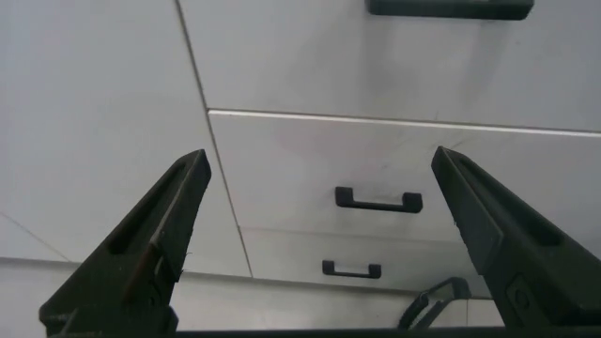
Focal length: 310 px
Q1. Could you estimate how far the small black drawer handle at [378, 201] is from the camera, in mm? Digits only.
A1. 383

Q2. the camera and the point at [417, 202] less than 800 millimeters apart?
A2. Yes.

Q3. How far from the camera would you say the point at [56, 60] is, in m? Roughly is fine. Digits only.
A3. 0.26

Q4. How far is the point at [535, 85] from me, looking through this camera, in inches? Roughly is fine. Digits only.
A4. 10

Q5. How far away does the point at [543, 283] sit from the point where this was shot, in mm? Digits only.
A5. 73

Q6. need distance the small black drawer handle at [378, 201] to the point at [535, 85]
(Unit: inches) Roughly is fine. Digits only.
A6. 8

